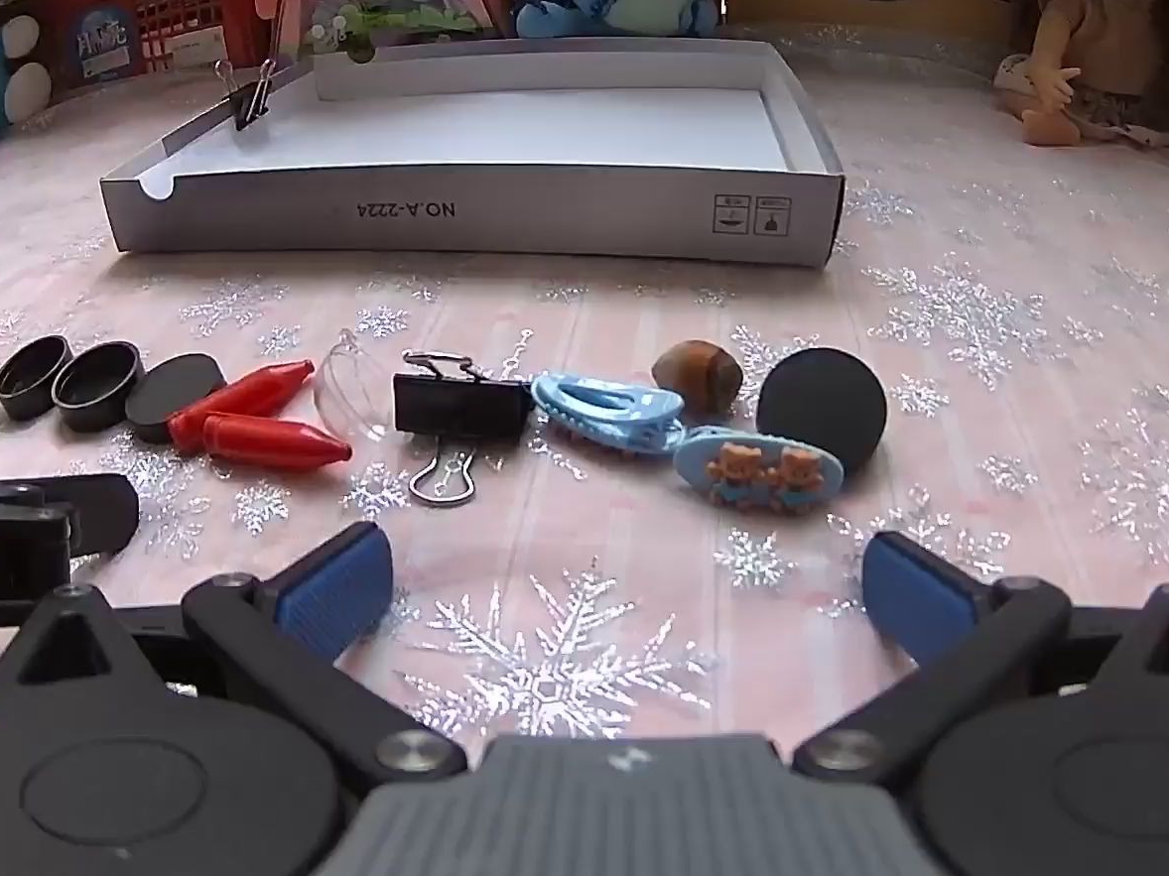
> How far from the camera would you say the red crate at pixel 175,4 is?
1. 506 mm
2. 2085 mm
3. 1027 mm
1
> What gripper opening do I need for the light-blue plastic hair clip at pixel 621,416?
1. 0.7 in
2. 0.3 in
1
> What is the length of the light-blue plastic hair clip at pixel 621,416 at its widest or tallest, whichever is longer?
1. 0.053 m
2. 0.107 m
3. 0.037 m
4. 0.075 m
3
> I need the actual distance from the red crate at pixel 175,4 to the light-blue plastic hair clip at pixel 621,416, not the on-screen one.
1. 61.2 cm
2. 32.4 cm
1
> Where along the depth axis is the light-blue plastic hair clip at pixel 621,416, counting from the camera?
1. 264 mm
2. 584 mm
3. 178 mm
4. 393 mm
3
